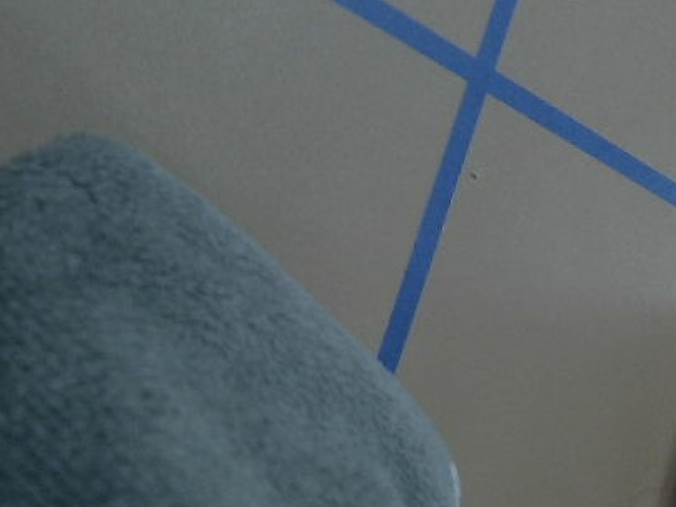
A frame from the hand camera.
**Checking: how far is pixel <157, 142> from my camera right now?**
Roughly 24.8 cm from the viewpoint.

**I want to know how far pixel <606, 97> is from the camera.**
Estimated at 34.2 cm.

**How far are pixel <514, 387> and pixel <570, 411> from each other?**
About 3.4 cm.

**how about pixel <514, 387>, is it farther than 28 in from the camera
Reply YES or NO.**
NO

